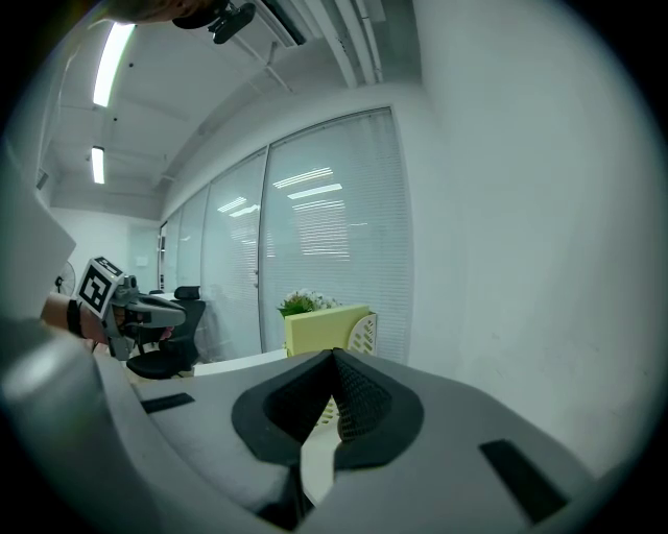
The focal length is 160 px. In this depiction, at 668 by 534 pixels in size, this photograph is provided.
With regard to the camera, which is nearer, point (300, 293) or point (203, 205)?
point (300, 293)

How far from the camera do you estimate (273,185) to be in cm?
122.7

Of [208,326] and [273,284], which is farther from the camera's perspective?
[208,326]

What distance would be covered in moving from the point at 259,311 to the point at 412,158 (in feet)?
5.088

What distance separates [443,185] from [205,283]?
2.418m

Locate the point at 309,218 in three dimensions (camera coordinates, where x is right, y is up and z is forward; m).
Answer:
(-0.175, 0.334, 1.071)

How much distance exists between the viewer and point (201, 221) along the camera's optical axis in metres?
1.707

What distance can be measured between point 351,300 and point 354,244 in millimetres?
342

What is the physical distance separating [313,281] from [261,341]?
2.322 feet

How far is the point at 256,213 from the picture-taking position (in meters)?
1.267

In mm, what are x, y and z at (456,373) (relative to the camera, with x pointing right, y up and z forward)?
(686, -607, 648)

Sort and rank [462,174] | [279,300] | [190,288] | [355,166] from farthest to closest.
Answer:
[190,288] → [279,300] → [355,166] → [462,174]

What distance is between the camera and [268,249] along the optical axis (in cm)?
119.1

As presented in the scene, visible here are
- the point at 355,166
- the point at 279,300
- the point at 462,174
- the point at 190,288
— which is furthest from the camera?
the point at 190,288

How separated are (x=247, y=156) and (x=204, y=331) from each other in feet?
7.075

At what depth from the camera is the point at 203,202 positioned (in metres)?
1.755

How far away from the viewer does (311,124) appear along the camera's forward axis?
1094mm

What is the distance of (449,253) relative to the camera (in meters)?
0.724

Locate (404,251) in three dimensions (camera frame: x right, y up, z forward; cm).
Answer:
(39.1, 7.9, 83.6)

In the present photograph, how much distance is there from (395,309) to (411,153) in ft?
3.150

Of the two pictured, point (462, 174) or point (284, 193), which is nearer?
point (462, 174)

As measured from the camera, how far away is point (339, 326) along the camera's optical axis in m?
0.369

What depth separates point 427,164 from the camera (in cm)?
77.3
